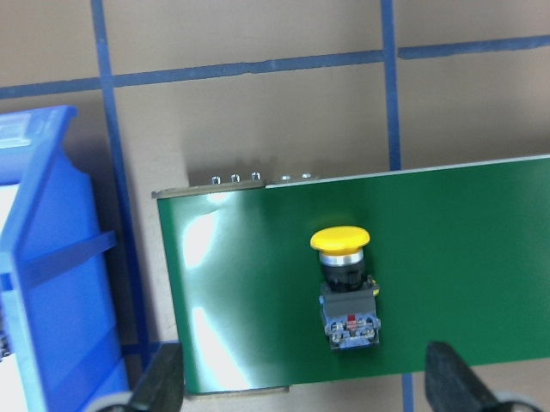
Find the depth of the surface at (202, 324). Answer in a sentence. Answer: The surface at (202, 324) has a depth from the camera of 29.3 cm.
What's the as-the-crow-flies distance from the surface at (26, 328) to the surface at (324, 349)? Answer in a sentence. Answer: The straight-line distance between the surface at (26, 328) and the surface at (324, 349) is 19.4 cm.
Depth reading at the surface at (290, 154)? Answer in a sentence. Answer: From where the picture was taken, the surface at (290, 154) is about 34.6 cm away.
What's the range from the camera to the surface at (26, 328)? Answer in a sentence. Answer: The camera is separated from the surface at (26, 328) by 22.2 cm.
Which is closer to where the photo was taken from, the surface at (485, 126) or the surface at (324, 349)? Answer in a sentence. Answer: Comparing how far the surface at (485, 126) and the surface at (324, 349) are from the camera, the nearer is the surface at (324, 349).
